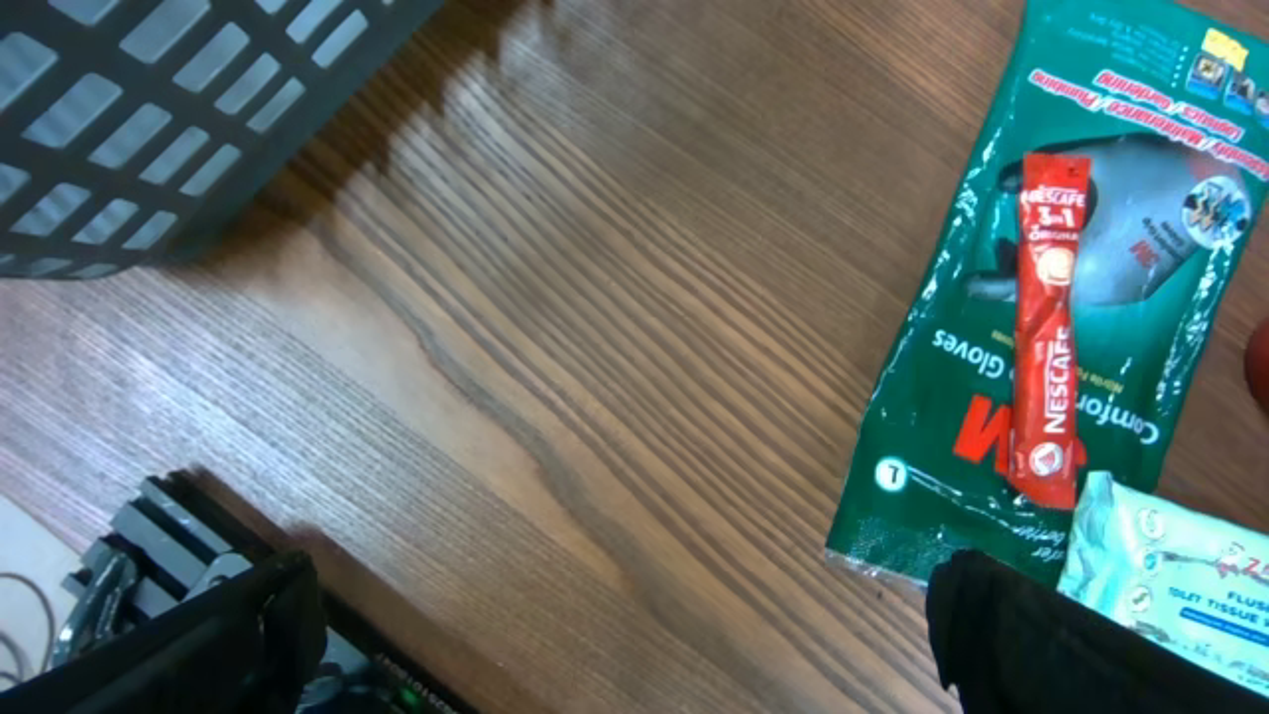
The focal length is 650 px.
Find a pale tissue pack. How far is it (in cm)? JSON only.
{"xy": [1164, 566], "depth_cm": 26.5}
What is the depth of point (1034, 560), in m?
0.28
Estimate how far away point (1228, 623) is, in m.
0.27
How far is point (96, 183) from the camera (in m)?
0.21
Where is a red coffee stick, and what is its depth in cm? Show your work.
Pixel: (1055, 175)
Opposite edges: (1042, 503), (1056, 157)
Size in the image = sqrt((1056 - 1042)^2 + (503 - 157)^2) = 346 px
Physical size ≈ 15.3 cm
Distance from the camera = focal length * physical size / size in the image = 650 * 15.3 / 346 = 28.7 cm
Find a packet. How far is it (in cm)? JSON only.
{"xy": [1135, 86], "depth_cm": 28.7}
